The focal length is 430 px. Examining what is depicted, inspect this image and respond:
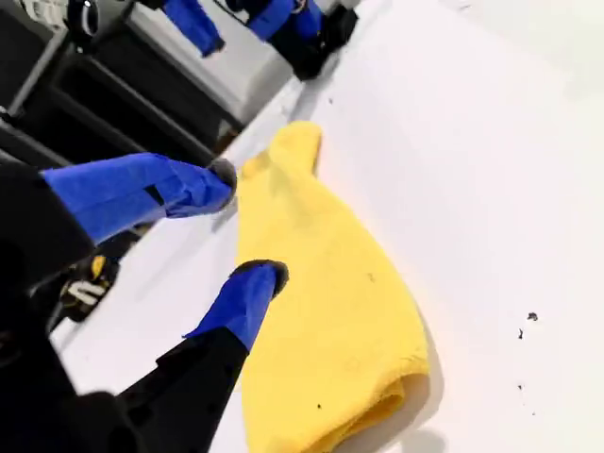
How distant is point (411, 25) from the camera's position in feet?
1.185

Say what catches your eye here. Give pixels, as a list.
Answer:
- towel (330, 312)

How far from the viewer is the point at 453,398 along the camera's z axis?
16.9 cm

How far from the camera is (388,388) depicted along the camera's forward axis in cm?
17.9

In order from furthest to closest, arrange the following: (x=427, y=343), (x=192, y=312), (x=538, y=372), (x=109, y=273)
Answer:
(x=109, y=273), (x=192, y=312), (x=427, y=343), (x=538, y=372)

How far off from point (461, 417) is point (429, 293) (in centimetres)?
5.8

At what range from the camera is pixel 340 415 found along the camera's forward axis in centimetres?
18.9

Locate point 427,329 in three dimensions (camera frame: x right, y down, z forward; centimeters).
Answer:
(5.6, 4.7, 19.5)

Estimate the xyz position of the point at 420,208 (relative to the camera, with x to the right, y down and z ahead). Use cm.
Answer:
(6.5, -1.0, 24.1)

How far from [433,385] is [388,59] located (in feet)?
0.904

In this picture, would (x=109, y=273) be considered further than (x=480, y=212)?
Yes

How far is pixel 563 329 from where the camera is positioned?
15.3 cm

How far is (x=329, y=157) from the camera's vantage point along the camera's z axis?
0.348 m

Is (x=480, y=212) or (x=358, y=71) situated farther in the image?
(x=358, y=71)

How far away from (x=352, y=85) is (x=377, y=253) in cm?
20.6

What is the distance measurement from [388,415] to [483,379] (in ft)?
0.146

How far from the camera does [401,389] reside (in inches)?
7.08

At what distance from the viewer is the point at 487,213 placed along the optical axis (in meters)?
0.205
